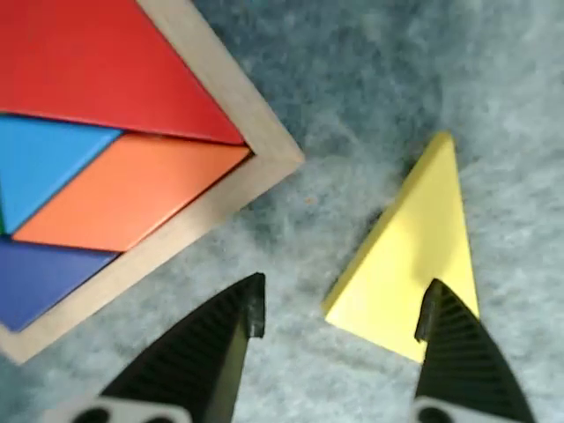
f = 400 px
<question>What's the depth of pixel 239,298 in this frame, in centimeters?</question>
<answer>10.9 centimeters</answer>
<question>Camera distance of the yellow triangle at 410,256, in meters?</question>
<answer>0.129 meters</answer>
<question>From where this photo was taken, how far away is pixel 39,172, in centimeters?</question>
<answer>11.2 centimeters</answer>
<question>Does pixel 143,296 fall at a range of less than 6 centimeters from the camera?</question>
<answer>no</answer>
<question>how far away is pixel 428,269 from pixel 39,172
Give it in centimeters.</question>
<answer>12.1 centimeters</answer>
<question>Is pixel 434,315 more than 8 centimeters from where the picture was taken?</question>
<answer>yes</answer>
